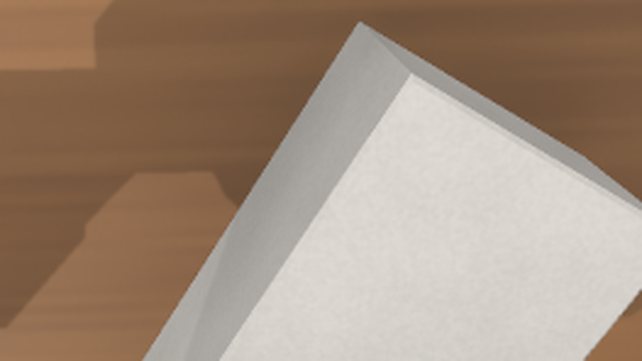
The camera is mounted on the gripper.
Operator: So how far away from us is the block at pixel (374, 310) in this picture?
1) 4.8 inches 2) 0.9 inches 3) 1.6 inches 4) 2.8 inches
Robot: 1
Operator: So is the spot at pixel (72, 171) further from the camera than 4 inches, would you say?
1) No 2) Yes
Robot: 2
Operator: Give me the depth of the spot at pixel (10, 218).
1) 5.7 inches 2) 2.7 inches
Robot: 1
Operator: 7 inches: is the spot at pixel (330, 115) farther than that from the camera?
1) No 2) Yes
Robot: 1
Operator: From the viewpoint of this shot, is the spot at pixel (74, 167) under 2.5 inches away?
1) No 2) Yes
Robot: 1
